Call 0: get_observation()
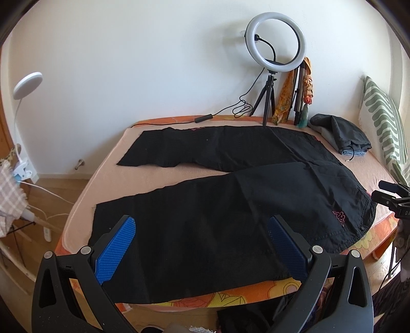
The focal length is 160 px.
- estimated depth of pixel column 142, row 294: 13.9 cm
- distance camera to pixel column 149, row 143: 44.2 cm
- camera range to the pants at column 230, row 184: 27.5 cm
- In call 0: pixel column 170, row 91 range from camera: 57.7 cm
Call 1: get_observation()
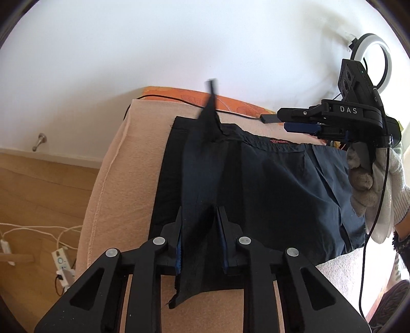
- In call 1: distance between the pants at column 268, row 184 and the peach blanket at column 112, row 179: 19.0 cm
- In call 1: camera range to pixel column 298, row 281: 4.5 cm
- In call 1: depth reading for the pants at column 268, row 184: 19.6 cm
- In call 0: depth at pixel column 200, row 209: 24.8 cm
